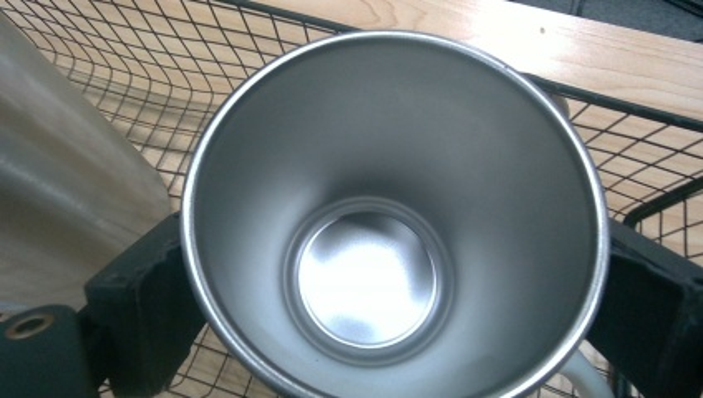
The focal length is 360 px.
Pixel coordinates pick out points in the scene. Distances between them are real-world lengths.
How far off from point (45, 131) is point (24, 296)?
68mm

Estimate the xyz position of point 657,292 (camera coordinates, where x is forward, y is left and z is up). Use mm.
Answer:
(62, -53, -16)

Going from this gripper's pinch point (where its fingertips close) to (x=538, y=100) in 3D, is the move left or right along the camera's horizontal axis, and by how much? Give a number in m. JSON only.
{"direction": "right", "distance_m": 0.031}

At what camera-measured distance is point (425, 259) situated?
120 mm

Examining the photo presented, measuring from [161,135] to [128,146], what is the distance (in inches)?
2.07

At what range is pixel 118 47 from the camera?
9.02 inches

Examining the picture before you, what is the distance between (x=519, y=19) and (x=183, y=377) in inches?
11.04

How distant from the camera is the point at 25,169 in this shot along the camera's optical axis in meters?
0.101

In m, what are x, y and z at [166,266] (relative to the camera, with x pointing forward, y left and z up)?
(0.065, 0.033, -0.012)

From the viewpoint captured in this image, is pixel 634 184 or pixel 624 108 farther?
pixel 634 184

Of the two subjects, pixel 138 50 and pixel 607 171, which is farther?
pixel 138 50

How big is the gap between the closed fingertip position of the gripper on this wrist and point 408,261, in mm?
19

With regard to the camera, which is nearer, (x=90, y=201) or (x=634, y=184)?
(x=90, y=201)

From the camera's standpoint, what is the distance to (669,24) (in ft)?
3.725

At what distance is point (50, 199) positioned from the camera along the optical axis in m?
0.110

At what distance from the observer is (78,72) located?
22.3 centimetres

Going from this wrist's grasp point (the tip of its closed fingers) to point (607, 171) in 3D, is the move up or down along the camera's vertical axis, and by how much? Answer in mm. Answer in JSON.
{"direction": "up", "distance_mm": 21}

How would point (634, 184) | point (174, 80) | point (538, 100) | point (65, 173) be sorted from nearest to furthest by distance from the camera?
point (538, 100)
point (65, 173)
point (634, 184)
point (174, 80)

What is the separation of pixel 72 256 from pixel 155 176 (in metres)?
0.055

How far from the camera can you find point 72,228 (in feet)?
0.399

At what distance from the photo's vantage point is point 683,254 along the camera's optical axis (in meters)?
0.173

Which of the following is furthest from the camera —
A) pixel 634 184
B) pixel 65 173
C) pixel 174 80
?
pixel 174 80

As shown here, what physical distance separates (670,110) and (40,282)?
318 millimetres

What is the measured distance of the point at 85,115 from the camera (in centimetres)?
12.3

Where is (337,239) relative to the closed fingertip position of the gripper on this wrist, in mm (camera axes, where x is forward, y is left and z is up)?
(11, 13, -7)

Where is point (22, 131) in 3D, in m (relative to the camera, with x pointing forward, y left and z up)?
(0.098, 0.090, 0.018)

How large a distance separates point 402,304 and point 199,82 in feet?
0.596
